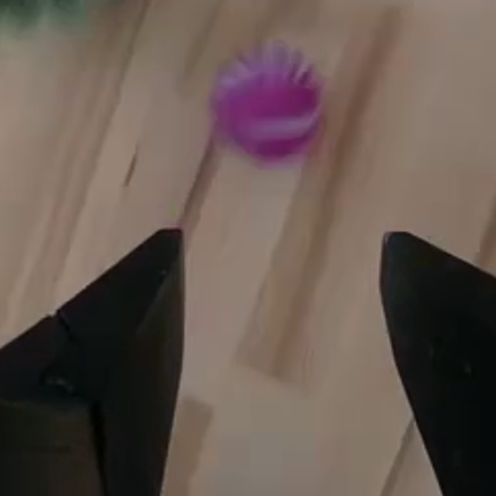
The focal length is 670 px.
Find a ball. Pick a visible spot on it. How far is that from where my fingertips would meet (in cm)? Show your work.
Where the fingertips would meet: at (283, 267), depth: about 11.0 cm
Ball: at (269, 103), depth: about 30.3 cm
Forward = object depth - fingertip depth = 30.3 - 11.0 = 19.3 cm
Right of the fingertips: about 1.2 cm
Down from the fingertips: about -4.1 cm
Total distance = sqrt(forward^2 + right^2 + down^2) = sqrt(19.3^2 + 1.2^2 + (-4.1)^2) = 19.8 cm
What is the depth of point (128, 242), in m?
0.37
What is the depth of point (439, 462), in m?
0.08
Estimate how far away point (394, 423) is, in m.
0.32
